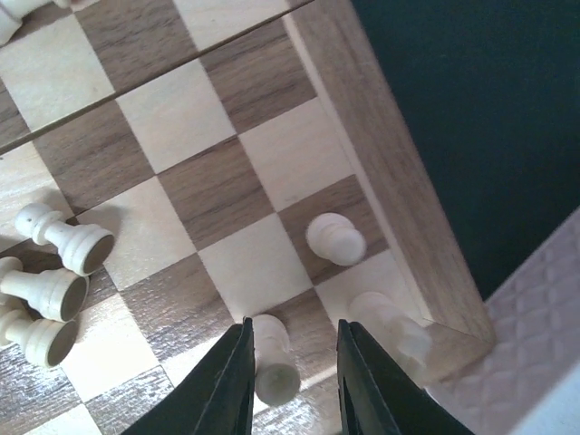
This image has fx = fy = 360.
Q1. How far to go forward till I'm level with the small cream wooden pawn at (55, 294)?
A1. approx. 0.012m

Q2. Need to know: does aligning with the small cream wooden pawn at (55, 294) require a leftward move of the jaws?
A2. yes

